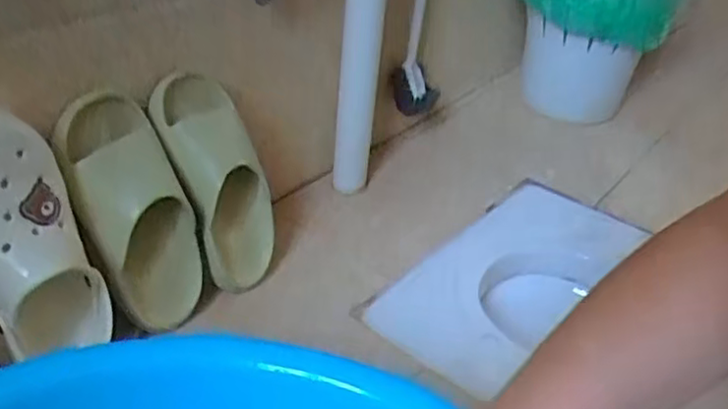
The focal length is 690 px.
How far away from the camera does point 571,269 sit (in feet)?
3.073

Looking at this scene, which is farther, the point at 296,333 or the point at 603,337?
the point at 296,333

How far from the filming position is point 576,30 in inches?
42.60

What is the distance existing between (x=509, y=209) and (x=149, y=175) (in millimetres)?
510

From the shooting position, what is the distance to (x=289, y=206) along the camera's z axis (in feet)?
2.885

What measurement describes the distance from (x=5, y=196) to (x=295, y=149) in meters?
0.468

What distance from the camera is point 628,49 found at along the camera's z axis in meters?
1.160

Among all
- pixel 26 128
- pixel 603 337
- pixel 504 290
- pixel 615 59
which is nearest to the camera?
pixel 603 337

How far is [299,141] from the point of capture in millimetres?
942

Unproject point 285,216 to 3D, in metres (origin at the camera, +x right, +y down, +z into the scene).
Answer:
(-0.099, 0.016, 0.871)

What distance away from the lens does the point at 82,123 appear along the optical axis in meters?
0.631

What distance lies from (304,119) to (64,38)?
393mm

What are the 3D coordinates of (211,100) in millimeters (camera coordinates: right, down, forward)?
(-158, -107, 711)

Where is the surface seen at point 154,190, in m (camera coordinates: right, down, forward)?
(-0.199, -0.014, 0.655)

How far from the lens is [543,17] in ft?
3.368

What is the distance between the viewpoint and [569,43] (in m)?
1.104

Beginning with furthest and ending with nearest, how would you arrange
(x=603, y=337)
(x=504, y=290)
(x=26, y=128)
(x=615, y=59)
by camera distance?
(x=615, y=59), (x=504, y=290), (x=26, y=128), (x=603, y=337)

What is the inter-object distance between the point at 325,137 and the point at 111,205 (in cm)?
38.5

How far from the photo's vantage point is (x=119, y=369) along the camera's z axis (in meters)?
0.452

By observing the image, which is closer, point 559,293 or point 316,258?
point 316,258

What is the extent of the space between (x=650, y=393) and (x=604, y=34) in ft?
2.930

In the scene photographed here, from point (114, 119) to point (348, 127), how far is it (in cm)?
42.8

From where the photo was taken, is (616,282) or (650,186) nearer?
(616,282)
